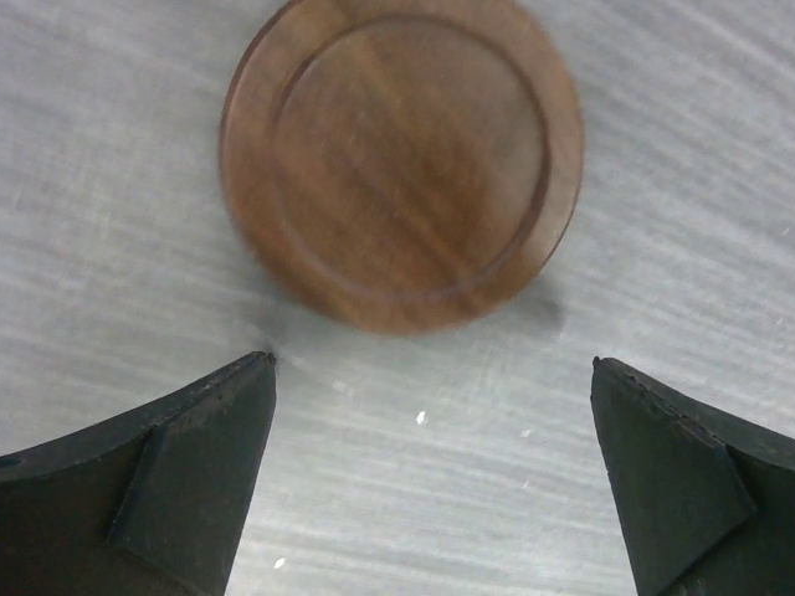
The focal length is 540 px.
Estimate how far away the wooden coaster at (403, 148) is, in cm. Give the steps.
True size ≈ 8.9 cm
Opposite edges: (220, 167), (580, 167)
Apparent size = 580 - 220 = 360 px
Depth = focal length · true size / apparent size = 540 · 8.9 / 360 = 13.3 cm
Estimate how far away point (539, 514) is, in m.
0.195
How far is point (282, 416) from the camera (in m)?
0.160
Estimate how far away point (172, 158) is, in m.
0.127
